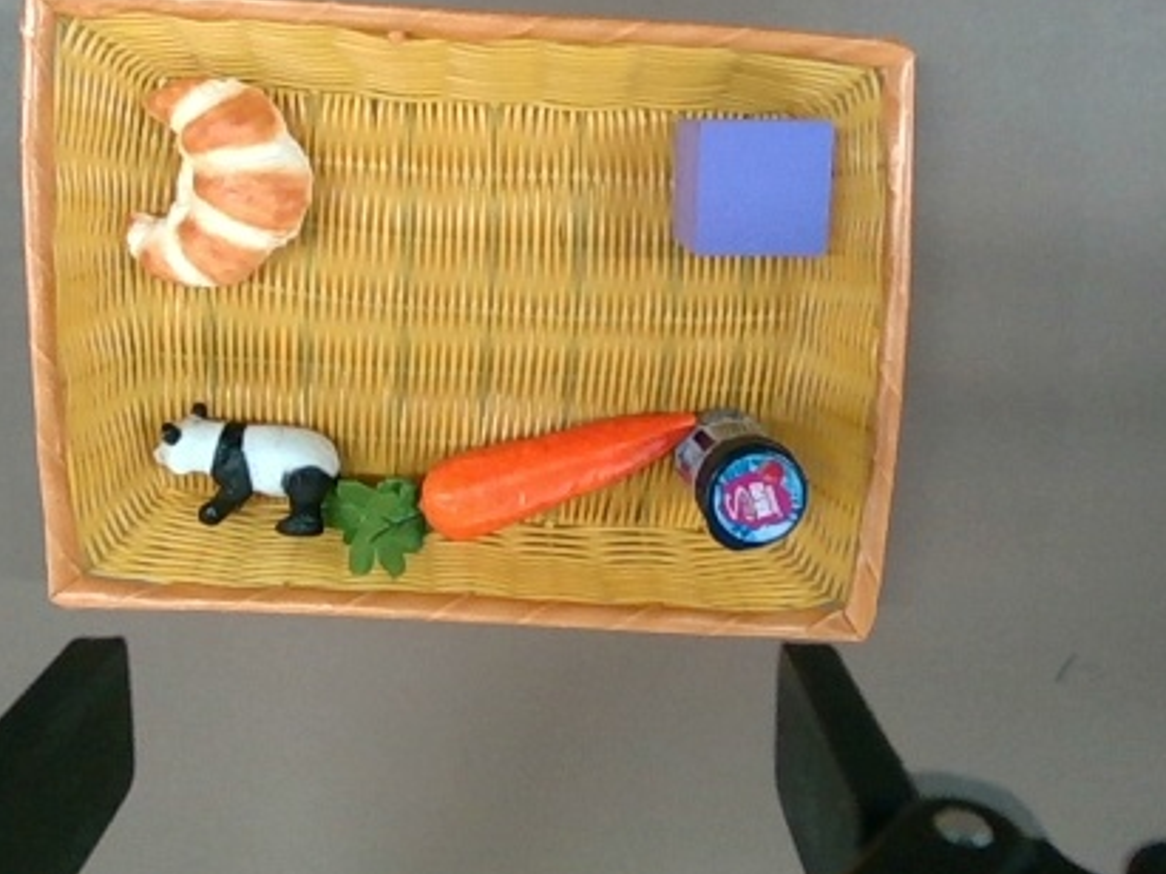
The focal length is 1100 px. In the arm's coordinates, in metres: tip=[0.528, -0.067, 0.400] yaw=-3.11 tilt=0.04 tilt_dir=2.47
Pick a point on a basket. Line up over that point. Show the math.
Basket: at (486, 282)
Spot straight below the gripper: (477, 325)
Error right in the image ~ 0.006 m
Error up in the image ~ 0.022 m
Image right, in the arm's axes = (cos(yaw), sin(yaw)) = (cos(-3.11), sin(-3.11)) = (-1.000, -0.032)
Image up, in the arm's axes = (-sin(yaw), cos(yaw)) = (0.032, -1.000)
Move = error right * image right + error up * image up = 0.006 * (-1.000, -0.032) + 0.022 * (0.032, -1.000) = (-0.005, -0.022) m
Goal = tip + move = (0.528, -0.067) + (-0.005, -0.022) = (0.523, -0.089) m
Length of the move = sqrt((-0.005)**2 + (-0.022)**2) = 0.023 m
Lined up before moving (within 0.02 m)? 0.023 >= 0.02, so no
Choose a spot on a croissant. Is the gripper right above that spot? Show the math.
Croissant: at (245, 174)
Spot straight below the gripper: (477, 325)
Error right in the image ~ -0.103 m
Error up in the image ~ 0.078 m
Image right, in the arm's axes = (cos(yaw), sin(yaw)) = (cos(-3.11), sin(-3.11)) = (-1.000, -0.032)
Image up, in the arm's axes = (-sin(yaw), cos(yaw)) = (0.032, -1.000)
Move = error right * image right + error up * image up = -0.103 * (-1.000, -0.032) + 0.078 * (0.032, -1.000) = (0.105, -0.075) m
Goal = tip + move = (0.528, -0.067) + (0.105, -0.075) = (0.633, -0.142) m
Length of the move = sqrt(0.105**2 + (-0.075)**2) = 0.129 m
Lined up (within 0.02 m)? 0.129 >= 0.02, so no
